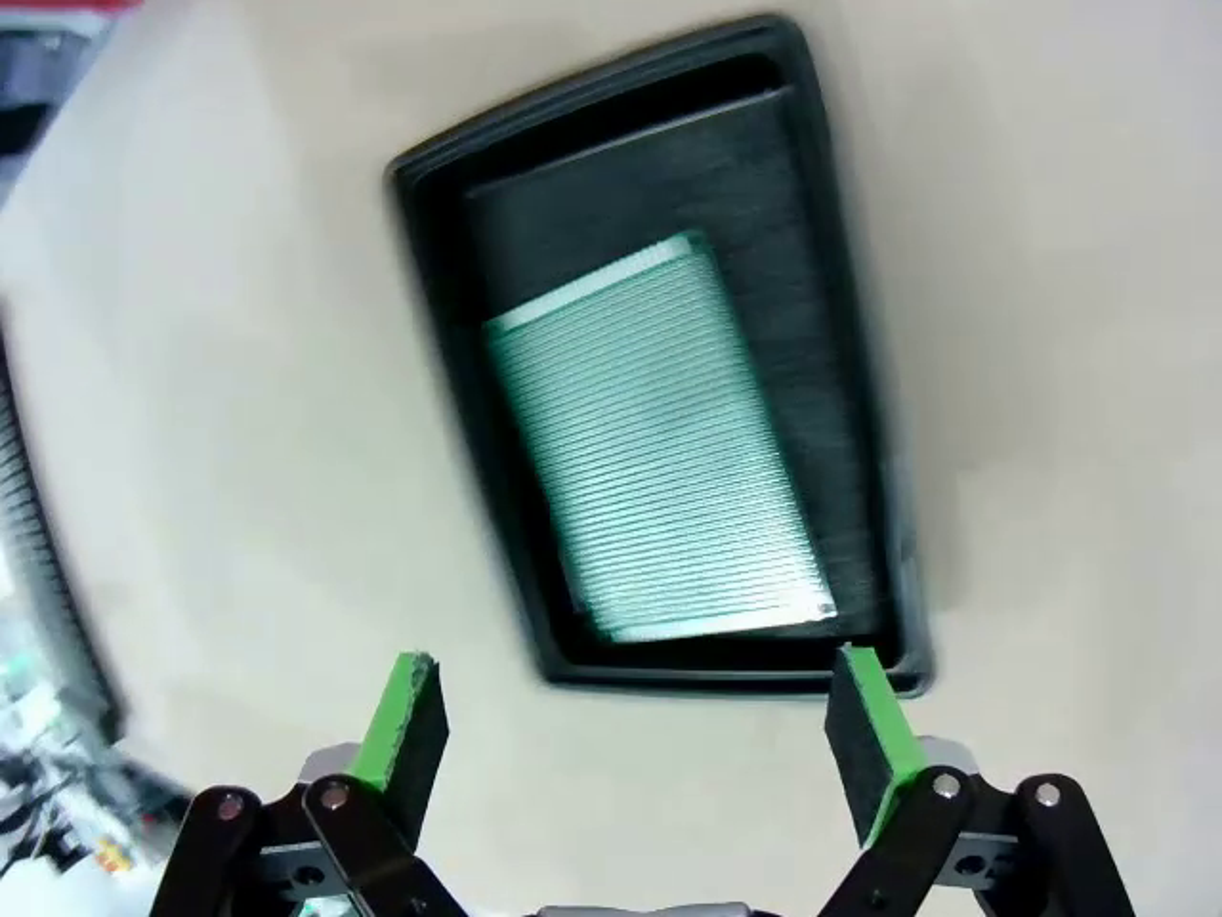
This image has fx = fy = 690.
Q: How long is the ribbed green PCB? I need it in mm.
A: 121 millimetres
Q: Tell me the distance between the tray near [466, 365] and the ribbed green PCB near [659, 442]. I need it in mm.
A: 68 millimetres
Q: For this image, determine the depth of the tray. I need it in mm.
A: 219 millimetres
